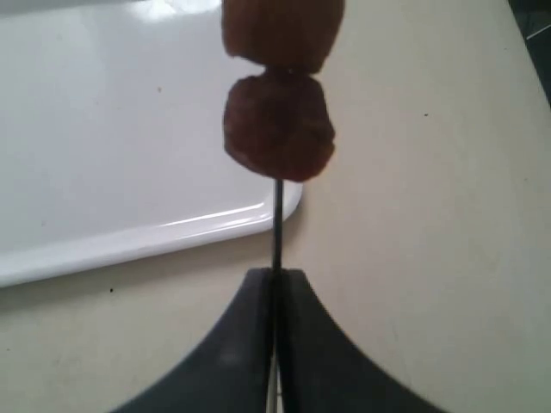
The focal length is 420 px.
more remote of the surface at (306, 120) and the surface at (226, 357)	The surface at (306, 120).
camera-to-surface at (417, 57) distance	293 mm.
the surface at (442, 172) depth (from camera)	268 mm.
